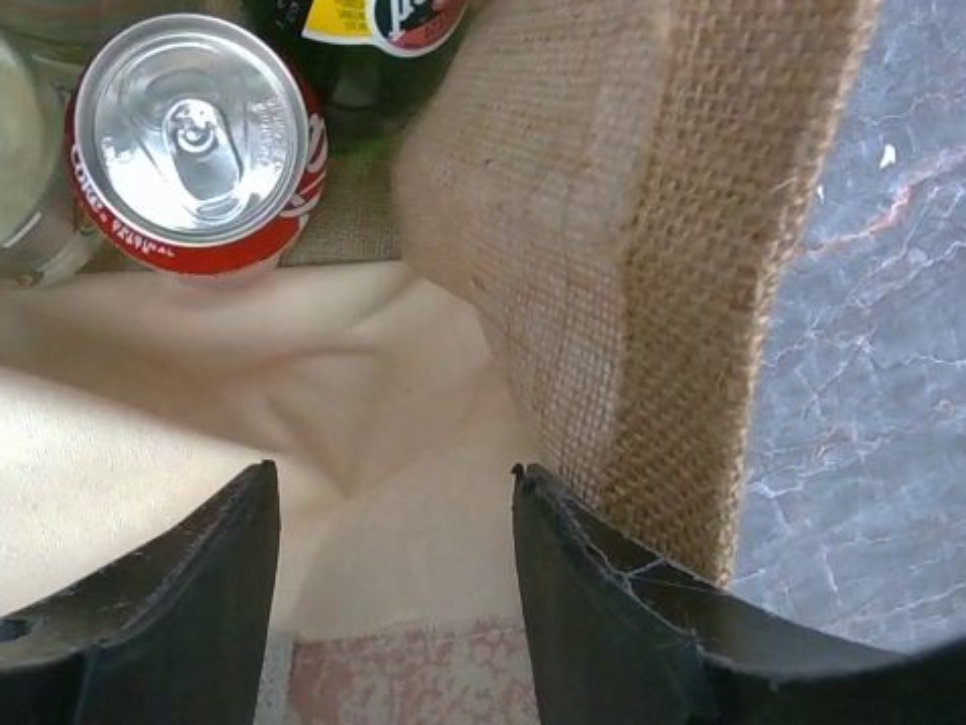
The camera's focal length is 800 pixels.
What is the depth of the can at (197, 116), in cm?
18.8
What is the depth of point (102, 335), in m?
0.259
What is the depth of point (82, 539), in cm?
19.6
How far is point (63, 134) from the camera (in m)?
0.197
